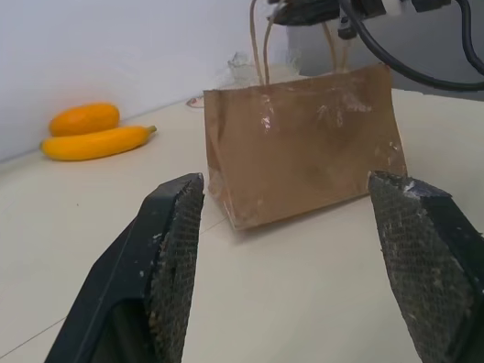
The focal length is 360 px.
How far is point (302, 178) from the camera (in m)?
0.334
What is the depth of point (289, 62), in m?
0.910
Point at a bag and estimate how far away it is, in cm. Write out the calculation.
Pixel: (303, 145)
Opposite edges: (207, 164), (399, 133)
Span in the image = √((399 - 207)² + (164 - 133)²) = 194 px
Real span ≈ 19.9 cm
Depth = focal length · real span / span in the image = 360 · 19.9 / 194 = 36.9 cm
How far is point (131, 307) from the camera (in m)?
0.058
